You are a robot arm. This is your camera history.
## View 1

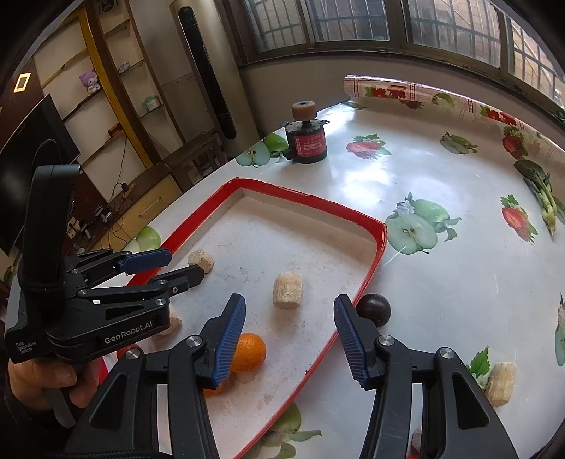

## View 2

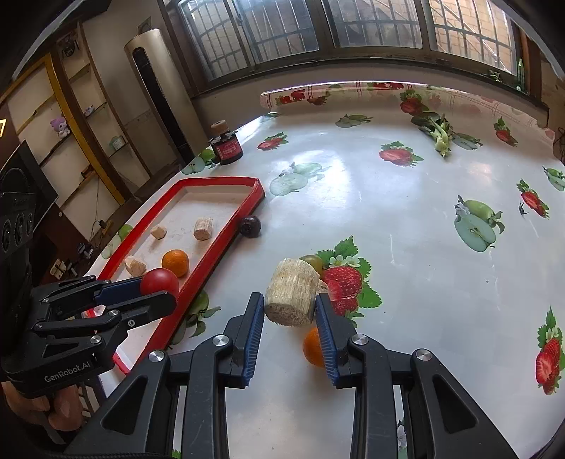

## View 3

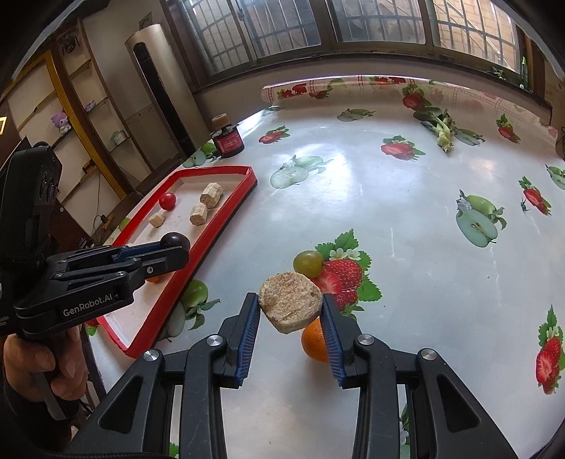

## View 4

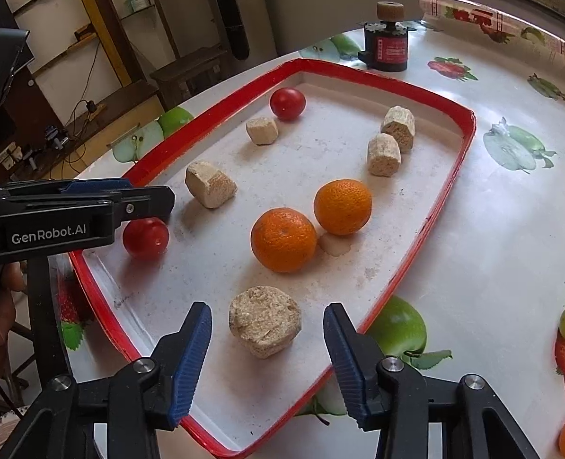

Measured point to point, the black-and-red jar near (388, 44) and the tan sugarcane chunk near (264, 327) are 34.3 cm apart.
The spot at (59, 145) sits 125.8 cm from the camera.
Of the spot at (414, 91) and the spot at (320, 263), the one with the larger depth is the spot at (414, 91).
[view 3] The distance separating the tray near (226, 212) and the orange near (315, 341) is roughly 19.5 cm.
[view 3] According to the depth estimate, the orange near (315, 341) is 13.8 cm from the camera.
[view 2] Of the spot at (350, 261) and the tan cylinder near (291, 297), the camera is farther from the spot at (350, 261).
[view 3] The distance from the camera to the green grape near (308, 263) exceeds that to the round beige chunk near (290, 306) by 8.0 cm.
